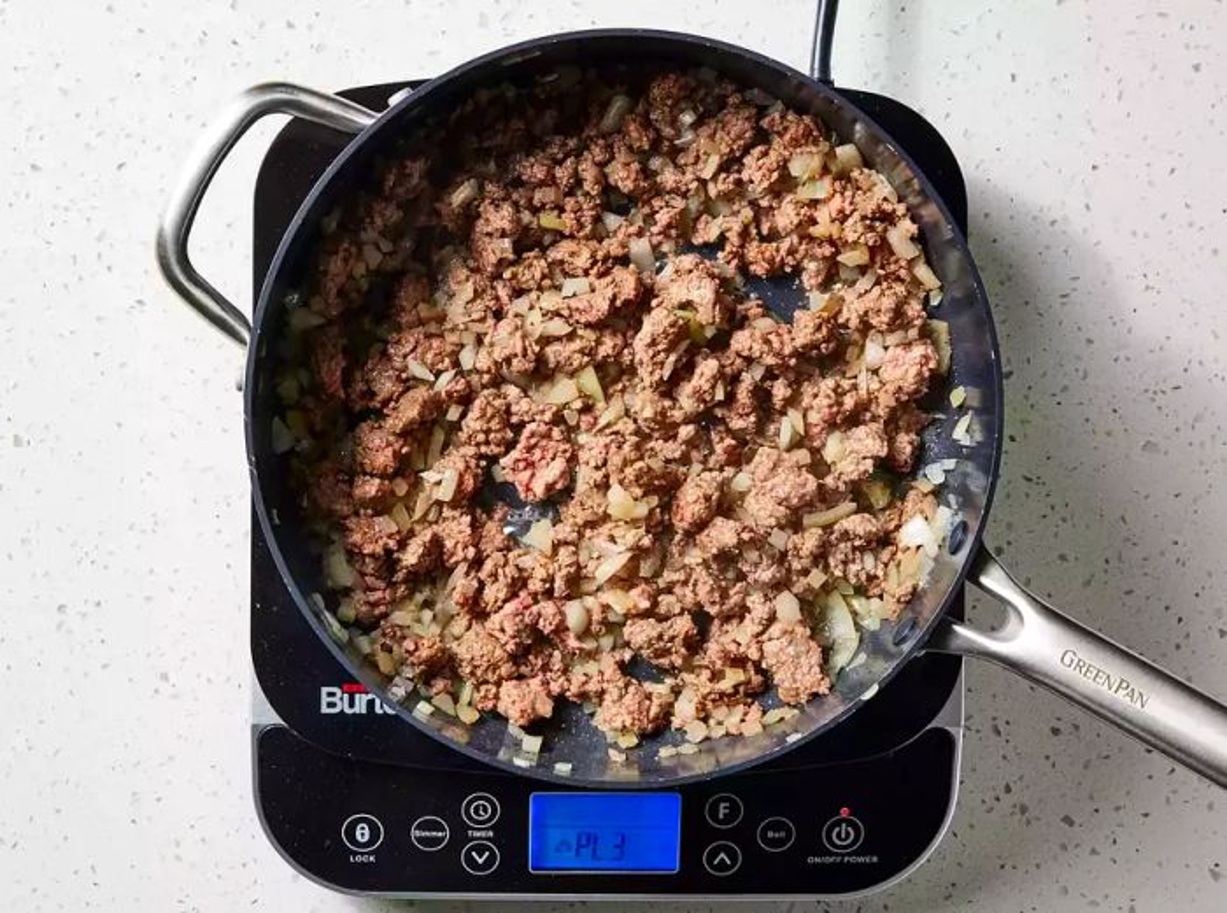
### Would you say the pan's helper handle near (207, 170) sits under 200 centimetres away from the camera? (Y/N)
Y

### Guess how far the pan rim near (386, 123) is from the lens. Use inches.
31.6 inches

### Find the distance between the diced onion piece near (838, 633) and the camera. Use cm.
87.9 centimetres

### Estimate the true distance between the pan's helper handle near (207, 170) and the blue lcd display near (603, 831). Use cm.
33.6 centimetres

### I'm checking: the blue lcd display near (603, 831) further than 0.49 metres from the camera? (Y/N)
Y

